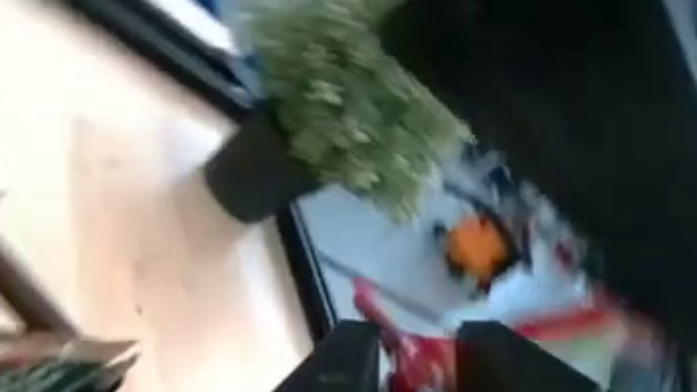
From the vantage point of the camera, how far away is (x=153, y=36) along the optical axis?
481 millimetres

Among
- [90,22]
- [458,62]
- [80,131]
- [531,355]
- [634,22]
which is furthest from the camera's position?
[90,22]

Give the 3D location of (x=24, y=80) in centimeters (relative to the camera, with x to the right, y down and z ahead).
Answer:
(-17.9, -6.4, 35.8)

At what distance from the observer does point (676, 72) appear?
0.103 metres

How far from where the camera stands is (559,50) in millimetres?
116

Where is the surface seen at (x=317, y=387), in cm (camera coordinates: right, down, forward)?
(-0.4, 2.3, 7.5)

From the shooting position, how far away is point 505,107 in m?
0.127

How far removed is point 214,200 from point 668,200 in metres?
0.367

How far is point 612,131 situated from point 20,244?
267 millimetres

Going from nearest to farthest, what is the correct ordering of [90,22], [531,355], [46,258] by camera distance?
1. [531,355]
2. [46,258]
3. [90,22]

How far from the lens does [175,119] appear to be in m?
0.461

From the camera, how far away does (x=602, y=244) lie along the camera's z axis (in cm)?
11.9

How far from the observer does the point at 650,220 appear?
0.111 m

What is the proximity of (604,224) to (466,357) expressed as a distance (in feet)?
0.139

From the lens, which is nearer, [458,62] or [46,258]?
[458,62]

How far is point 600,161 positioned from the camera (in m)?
0.115

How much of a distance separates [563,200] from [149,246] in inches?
11.20

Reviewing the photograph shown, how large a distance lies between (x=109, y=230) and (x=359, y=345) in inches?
11.23

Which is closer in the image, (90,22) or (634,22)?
(634,22)

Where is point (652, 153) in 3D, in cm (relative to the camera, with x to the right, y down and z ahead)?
(5.1, -0.7, 10.8)

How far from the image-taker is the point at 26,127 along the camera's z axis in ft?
1.110

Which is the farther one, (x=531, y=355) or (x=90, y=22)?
(x=90, y=22)

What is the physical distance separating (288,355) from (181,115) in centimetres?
19.3
